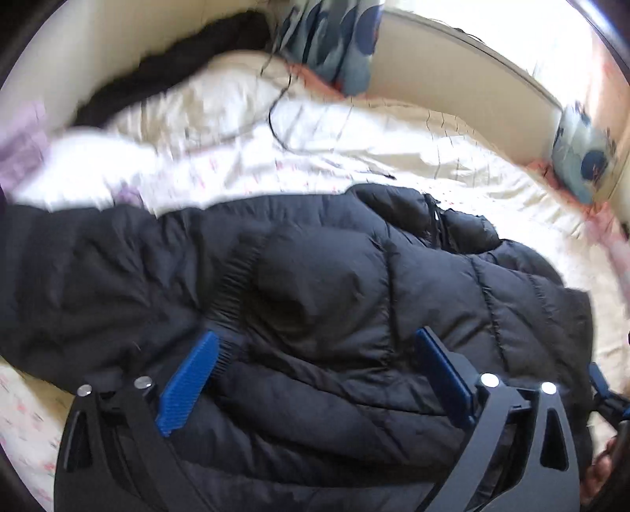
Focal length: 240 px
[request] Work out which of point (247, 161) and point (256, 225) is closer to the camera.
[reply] Point (256, 225).
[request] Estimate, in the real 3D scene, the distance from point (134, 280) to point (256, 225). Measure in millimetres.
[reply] Approx. 111 millimeters.
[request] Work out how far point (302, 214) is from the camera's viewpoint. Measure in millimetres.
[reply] Approx. 230 millimeters.
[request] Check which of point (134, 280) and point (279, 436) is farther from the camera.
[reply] Point (134, 280).
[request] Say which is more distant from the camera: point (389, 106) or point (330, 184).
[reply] Point (389, 106).
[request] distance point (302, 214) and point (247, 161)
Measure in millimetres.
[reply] Approx. 219 millimeters.
